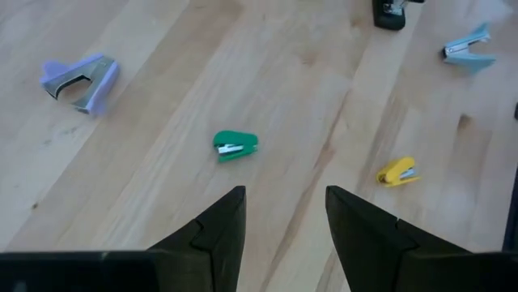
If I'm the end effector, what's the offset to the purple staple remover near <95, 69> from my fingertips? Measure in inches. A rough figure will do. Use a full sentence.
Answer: Getting the fingertips onto the purple staple remover near <95, 69> requires moving 6 in left, 2 in up and 5 in forward.
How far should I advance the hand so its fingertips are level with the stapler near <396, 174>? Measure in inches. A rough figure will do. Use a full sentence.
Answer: In the gripper's forward direction, the gap from the tips to the stapler near <396, 174> measures 5 in.
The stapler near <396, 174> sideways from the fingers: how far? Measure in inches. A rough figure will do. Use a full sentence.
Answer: Seen from the wrist camera, the stapler near <396, 174> is offset from the fingertips by 5 in right.
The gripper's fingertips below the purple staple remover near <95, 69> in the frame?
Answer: Yes.
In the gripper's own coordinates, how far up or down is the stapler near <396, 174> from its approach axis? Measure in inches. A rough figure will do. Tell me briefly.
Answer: Shift 2 in down.
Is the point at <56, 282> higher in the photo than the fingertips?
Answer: No.
